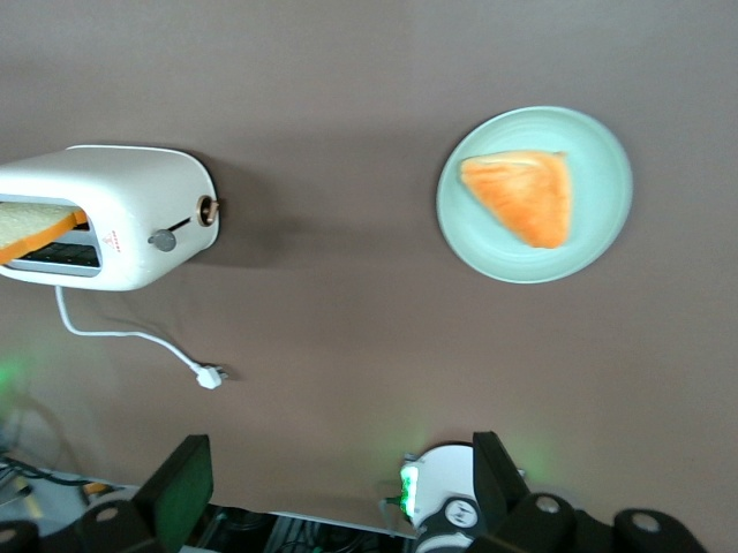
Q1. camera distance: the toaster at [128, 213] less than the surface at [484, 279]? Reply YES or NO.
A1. YES.

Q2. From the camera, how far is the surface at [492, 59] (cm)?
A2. 45.5

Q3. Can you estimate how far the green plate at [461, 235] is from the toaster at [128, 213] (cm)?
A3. 36.0

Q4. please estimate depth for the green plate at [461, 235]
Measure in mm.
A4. 529

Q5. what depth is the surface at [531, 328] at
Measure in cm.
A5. 57.9

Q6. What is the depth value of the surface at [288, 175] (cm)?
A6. 55.4

